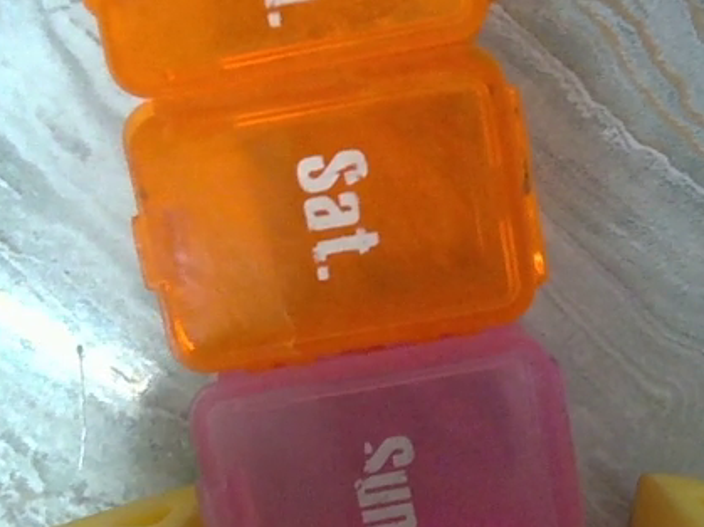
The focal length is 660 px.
So how far away from us is the pill box at pixel (328, 245) in this picture in mm?

Around 71mm.

is the spot at pixel (259, 455) closer than 100mm to the camera

Yes.

Depth of the spot at pixel (385, 425) from the viewer in mm?

Around 71mm.

